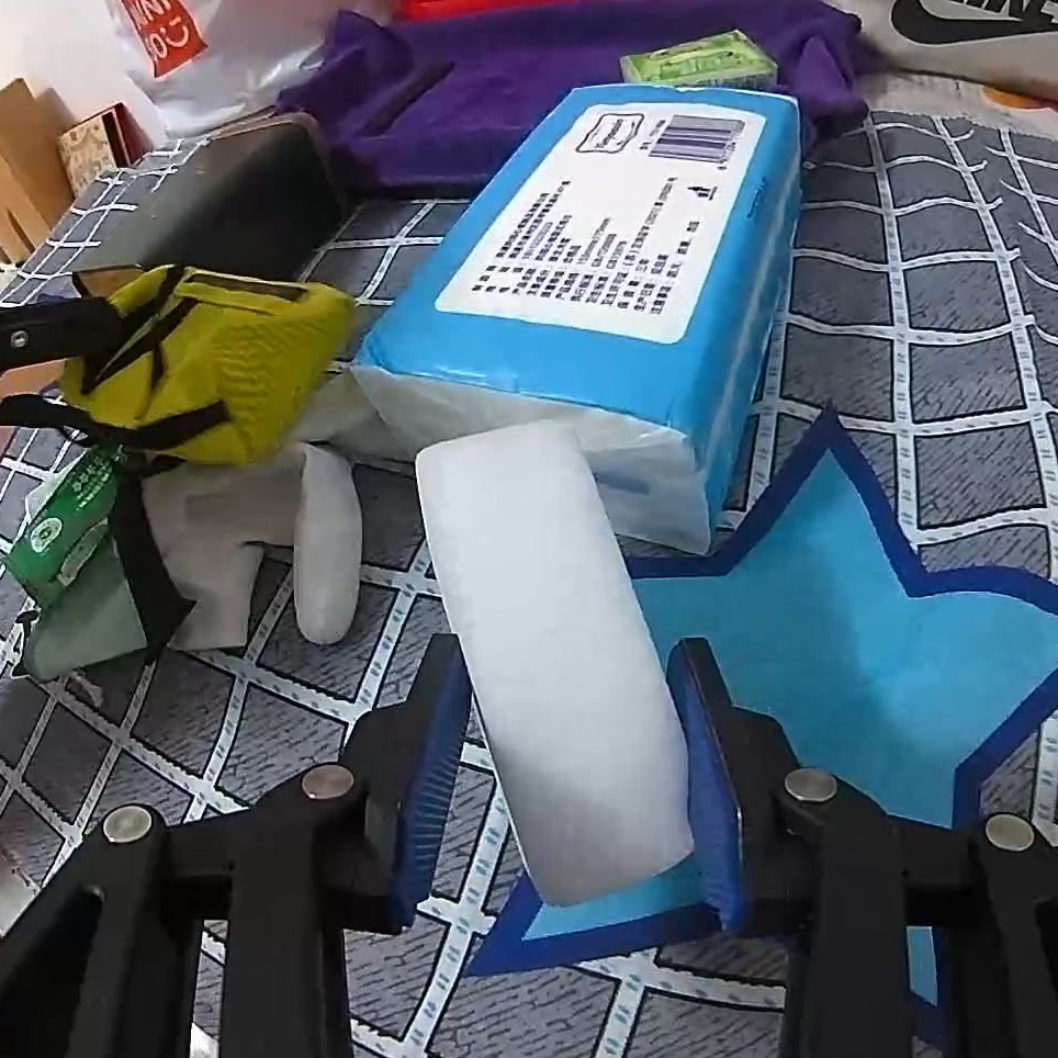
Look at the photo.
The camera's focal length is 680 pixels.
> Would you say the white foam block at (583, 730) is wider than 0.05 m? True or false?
False
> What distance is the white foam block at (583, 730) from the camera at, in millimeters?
100 mm
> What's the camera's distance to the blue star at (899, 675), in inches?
5 in
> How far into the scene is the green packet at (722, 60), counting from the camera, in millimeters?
294 mm
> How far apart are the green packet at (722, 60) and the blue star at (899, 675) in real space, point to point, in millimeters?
305 mm
